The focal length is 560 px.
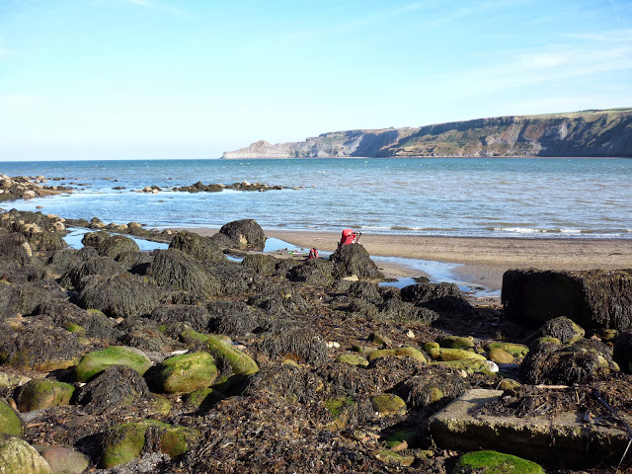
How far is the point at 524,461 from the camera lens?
15.1ft

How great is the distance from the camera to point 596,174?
69.3m

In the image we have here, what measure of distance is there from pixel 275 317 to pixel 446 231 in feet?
46.9

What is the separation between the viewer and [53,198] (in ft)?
135

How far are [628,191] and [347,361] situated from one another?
136ft

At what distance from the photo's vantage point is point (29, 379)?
6.48 m

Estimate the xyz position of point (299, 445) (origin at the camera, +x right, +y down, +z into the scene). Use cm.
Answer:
(-14, 182, 490)

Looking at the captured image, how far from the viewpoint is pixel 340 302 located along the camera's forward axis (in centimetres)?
1135

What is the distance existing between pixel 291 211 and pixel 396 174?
160 ft

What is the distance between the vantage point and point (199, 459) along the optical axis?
4.67 m

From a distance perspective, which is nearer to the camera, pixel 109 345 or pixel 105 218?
pixel 109 345

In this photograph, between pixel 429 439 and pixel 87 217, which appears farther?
pixel 87 217

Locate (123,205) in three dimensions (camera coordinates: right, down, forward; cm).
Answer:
(-1243, -201, 3634)

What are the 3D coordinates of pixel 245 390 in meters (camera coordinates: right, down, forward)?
(-0.75, 1.63, 5.97)

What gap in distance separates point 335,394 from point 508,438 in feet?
6.41

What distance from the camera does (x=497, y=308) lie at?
1134 centimetres

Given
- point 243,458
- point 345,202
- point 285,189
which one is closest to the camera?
point 243,458

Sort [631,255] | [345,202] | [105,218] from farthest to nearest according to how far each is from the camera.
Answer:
[345,202]
[105,218]
[631,255]

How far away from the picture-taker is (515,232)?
864 inches

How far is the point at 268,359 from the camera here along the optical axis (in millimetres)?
7730

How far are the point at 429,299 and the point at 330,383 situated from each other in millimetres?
5356

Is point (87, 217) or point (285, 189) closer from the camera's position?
point (87, 217)

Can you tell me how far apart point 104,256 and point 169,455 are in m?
10.3
